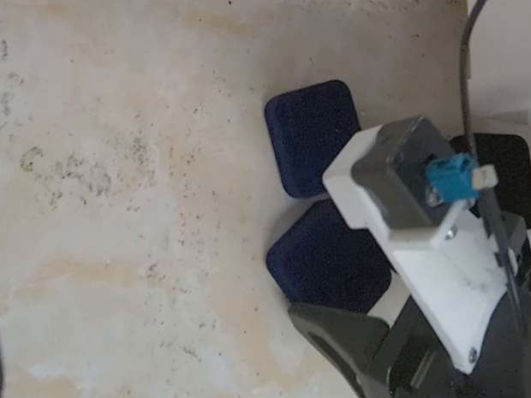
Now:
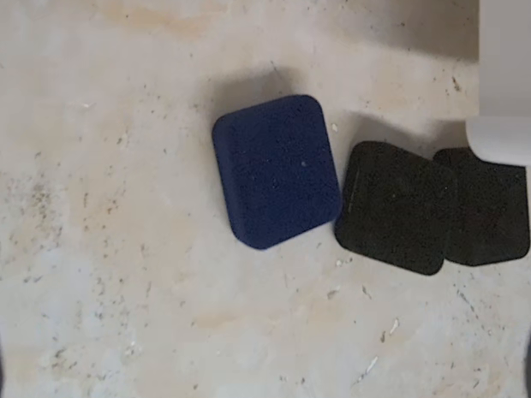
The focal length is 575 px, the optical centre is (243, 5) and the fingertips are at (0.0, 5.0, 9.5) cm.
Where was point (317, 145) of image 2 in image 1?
[348, 119]
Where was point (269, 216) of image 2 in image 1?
[312, 172]
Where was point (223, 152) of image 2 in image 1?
[274, 124]
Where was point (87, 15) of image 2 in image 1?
[172, 18]
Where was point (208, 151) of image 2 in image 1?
[261, 124]
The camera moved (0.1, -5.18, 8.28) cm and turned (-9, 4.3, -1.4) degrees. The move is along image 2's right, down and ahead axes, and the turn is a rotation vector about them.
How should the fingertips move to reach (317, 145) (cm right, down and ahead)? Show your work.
In image 1: (348, 119)
Lens distortion: small
Without the rotation = (348, 119) rotated by (9, -4.3, 1.4) degrees = (301, 28)
Disparity in y = 28 − 145 = -117 px
Pixels from centre = 28 − 5 = 23 px
Depth = (focal length × move down − pixels from centre × move ahead) ÷ disparity = (575 × (-5.18) − 23 × 8.28) ÷ (-117) = (-2978.5 − 190.44) ÷ (-117) = -3168.94 ÷ (-117) = 27.1 cm
Right of the camera ≈ 3.5 cm
Down from the camera ≈ 6.2 cm
Offset = (right, down, depth) − fingertips = (3.5, 6.2, 27.1) − (0.0, 5.0, 9.5) = (3.5, 1.2, 17.6) cm
Is that point where the fingertips would close? no
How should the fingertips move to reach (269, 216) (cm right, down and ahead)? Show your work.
In image 1: (312, 172)
Lens distortion: small
Without the rotation = (312, 172) rotated by (9, -4.3, 1.4) degrees = (264, 78)
Disparity in y = 78 − 216 = -138 px
Pixels from centre = 78 − 5 = 73 px
Depth = (focal length × move down − pixels from centre × move ahead) ÷ disparity = (575 × (-5.18) − 73 × 8.28) ÷ (-138) = (-2978.5 − 604.44) ÷ (-138) = -3582.94 ÷ (-138) = 26.0 cm
Right of the camera ≈ 1.2 cm
Down from the camera ≈ 8.9 cm
Offset = (right, down, depth) − fingertips = (1.2, 8.9, 26.0) − (0.0, 5.0, 9.5) = (1.2, 3.9, 16.5) cm
Is that point where the fingertips would close? no
